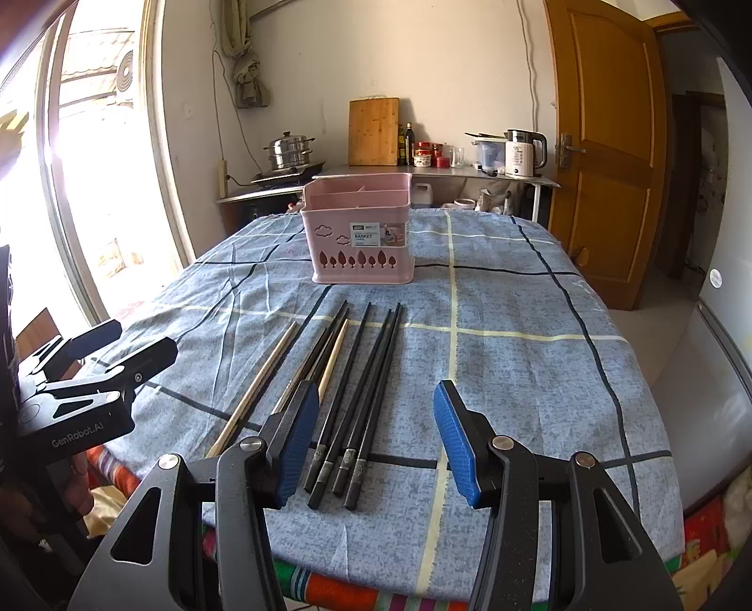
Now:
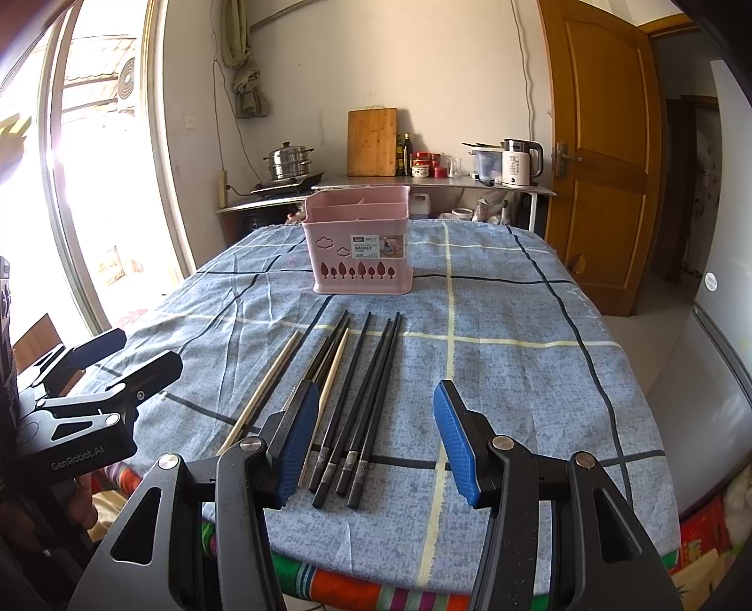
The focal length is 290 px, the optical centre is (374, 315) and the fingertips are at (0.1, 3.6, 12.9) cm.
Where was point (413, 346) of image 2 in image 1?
[415, 338]
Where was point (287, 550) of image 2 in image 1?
[281, 553]
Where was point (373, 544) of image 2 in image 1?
[371, 547]
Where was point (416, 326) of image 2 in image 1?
[418, 317]
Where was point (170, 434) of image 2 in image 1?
[163, 429]
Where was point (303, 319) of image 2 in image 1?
[301, 310]
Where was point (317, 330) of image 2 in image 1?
[316, 321]
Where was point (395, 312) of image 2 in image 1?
[395, 302]
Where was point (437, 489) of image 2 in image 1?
[438, 491]
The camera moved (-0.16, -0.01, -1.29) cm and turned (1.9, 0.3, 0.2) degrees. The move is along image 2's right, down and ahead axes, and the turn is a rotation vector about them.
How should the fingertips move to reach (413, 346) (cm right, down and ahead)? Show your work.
In image 1: (415, 338)
Lens distortion: small
Corrected for the turn = (415, 338) rotated by (-1.9, -0.3, -0.2) degrees = (414, 348)
Disparity in y = 348 - 346 = 2 px, too small to triangulate
Depth by eye: about 30.7 cm
Right of the camera = (x - centre x) * depth / focal length = (413 - 374) * 30.7 / 290 = 4.1 cm
Down from the camera = (y - centre y) * depth / focal length = (346 - 315) * 30.7 / 290 = 3.3 cm
From the fingertips = (right, down, depth) - fingertips = (4.1, 3.3, 30.7) - (0.1, 3.6, 12.9) = (4.0, -0.3, 17.8) cm
If I closed now, would that point be between the fingertips? no
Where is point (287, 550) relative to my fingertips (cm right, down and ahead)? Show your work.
In image 1: (281, 553)
Lens distortion: too large to triangulate
Depth by eye: about 13.8 cm
Right of the camera: about -5.7 cm
Down from the camera: about 15.5 cm
From the fingertips = (right, down, depth) - fingertips = (-5.7, 15.5, 13.8) - (0.1, 3.6, 12.9) = (-5.8, 11.9, 0.9) cm
If I closed now, would that point be between the fingertips? no
